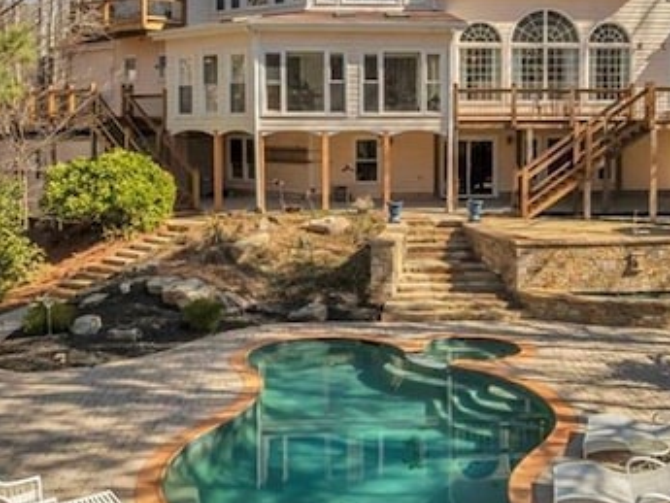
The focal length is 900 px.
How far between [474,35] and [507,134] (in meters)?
3.13

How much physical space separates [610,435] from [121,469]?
5410 mm

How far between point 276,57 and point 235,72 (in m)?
1.56

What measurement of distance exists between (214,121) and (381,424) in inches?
560

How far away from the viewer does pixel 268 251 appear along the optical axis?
66.8ft

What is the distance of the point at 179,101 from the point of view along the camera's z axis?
26.0m

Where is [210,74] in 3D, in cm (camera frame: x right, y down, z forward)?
(-347, -494, 2503)

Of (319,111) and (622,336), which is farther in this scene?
(319,111)

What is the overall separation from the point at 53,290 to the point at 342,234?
21.9 feet

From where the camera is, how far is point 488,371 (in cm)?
1376

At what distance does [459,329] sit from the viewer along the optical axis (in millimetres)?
16867

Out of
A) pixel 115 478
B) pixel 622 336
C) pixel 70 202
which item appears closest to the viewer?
pixel 115 478

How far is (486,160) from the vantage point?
1077 inches

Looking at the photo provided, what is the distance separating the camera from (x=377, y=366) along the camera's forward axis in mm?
14960

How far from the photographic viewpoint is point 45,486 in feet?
30.8

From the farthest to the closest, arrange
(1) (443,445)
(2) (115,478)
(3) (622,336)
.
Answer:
(3) (622,336)
(1) (443,445)
(2) (115,478)

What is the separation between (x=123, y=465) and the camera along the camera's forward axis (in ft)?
32.5

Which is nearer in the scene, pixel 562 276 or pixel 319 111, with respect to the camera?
pixel 562 276

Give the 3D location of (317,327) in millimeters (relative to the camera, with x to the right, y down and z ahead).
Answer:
(-330, 1435, 17101)

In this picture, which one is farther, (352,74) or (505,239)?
(352,74)

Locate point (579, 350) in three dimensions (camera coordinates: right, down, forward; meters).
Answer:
(4.08, 1.65, 14.99)

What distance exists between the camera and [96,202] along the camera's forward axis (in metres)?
21.9

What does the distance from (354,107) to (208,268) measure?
6.44m
